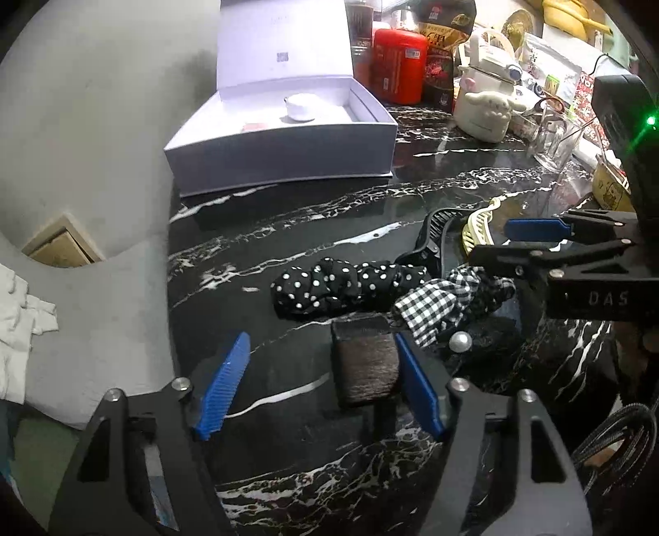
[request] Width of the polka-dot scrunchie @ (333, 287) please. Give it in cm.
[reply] Looks like 2.8 cm.
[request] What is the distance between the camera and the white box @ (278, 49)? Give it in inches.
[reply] The white box @ (278, 49) sits about 11.7 in away.
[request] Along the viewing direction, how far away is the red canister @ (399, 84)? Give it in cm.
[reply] Depth: 35.9 cm.
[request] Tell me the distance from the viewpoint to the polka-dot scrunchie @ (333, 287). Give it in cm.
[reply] Depth: 14.2 cm.
